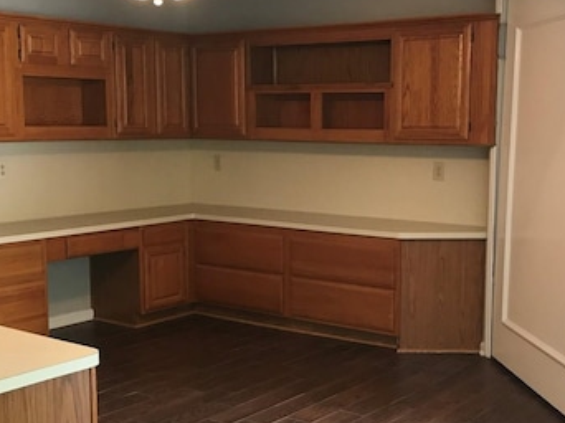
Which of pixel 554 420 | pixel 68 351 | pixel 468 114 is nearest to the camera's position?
pixel 68 351

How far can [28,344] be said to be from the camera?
2621mm

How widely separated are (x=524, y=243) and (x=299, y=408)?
5.19ft

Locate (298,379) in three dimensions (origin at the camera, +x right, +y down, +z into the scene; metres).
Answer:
(0.09, 0.98, 4.89)

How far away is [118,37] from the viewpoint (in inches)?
234

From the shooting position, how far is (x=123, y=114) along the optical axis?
6.04 m

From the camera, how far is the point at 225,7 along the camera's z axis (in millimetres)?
6650

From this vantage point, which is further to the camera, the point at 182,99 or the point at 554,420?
the point at 182,99

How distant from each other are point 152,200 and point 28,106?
1.28 meters

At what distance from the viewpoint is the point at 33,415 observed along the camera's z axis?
2.42 m

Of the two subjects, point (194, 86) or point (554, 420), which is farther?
point (194, 86)

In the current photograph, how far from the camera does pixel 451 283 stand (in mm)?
5280

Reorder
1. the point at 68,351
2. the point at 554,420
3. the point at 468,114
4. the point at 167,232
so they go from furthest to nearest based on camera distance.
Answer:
the point at 167,232
the point at 468,114
the point at 554,420
the point at 68,351

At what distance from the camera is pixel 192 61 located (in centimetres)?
651

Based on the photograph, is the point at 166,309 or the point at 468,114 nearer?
the point at 468,114

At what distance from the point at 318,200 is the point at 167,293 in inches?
50.9

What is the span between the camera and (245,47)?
6.20m

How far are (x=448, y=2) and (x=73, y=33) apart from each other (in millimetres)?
2449

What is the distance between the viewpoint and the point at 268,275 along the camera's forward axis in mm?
5942

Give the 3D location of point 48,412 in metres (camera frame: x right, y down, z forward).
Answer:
(-0.67, 0.58, 2.46)

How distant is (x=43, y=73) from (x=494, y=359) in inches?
133

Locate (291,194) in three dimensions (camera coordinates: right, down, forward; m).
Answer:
(0.07, -0.13, 6.44)

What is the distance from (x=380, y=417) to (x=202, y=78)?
322 centimetres
